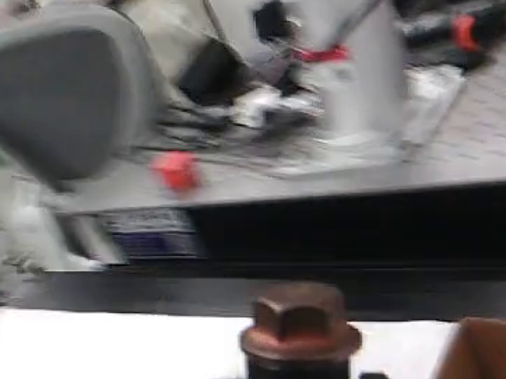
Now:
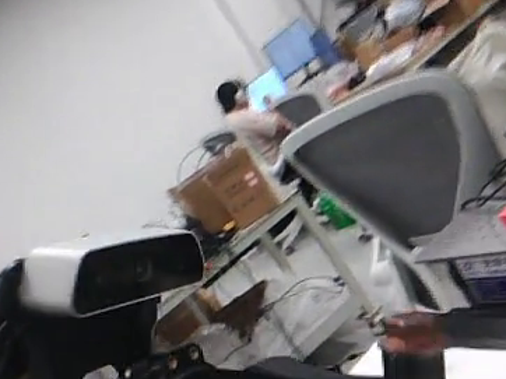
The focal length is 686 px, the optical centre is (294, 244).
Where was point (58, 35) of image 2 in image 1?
out of view
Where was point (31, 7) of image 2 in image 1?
out of view
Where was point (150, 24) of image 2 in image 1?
out of view
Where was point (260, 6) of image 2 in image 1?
out of view
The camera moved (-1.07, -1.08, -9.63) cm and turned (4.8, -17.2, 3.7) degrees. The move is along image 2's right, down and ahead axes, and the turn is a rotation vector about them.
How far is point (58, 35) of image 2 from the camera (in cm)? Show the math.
Match in image 1: out of view, so can't triangulate
Depth by eye ≈ 434.1 cm
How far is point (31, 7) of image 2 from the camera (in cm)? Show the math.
Match in image 1: out of view, so can't triangulate
Depth by eye ≈ 429.8 cm
